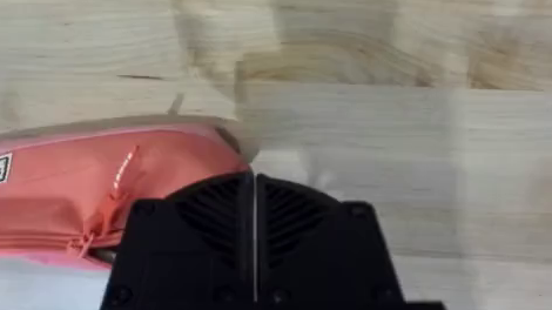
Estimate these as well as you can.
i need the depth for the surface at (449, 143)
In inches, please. Approximately 11.8 in.
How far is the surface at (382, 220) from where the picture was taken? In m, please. Maybe 0.330 m.
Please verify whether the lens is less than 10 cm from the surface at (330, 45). no
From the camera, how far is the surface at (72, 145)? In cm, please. Its depth is about 27.0 cm.
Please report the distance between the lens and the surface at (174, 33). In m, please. About 0.271 m from the camera.
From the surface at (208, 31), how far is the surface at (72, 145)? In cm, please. Just about 11.5 cm.
